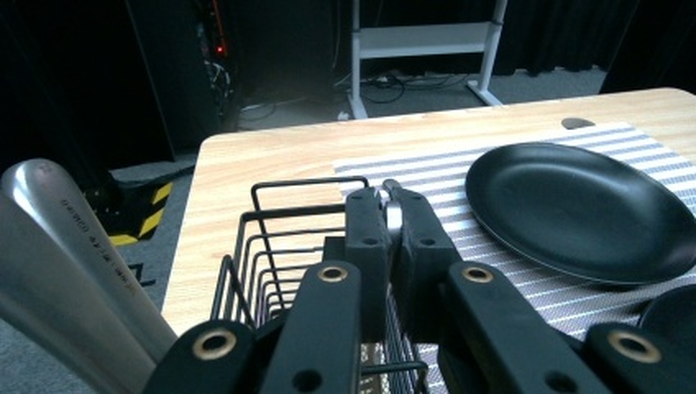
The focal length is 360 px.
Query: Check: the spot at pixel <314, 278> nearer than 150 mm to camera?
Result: yes
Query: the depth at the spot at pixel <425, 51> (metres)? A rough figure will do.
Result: That's 1.83 m.
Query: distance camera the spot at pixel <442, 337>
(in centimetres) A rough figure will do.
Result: Looks like 8 cm.
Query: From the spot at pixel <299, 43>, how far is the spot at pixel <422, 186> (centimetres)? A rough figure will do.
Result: Around 140 cm, point to point.
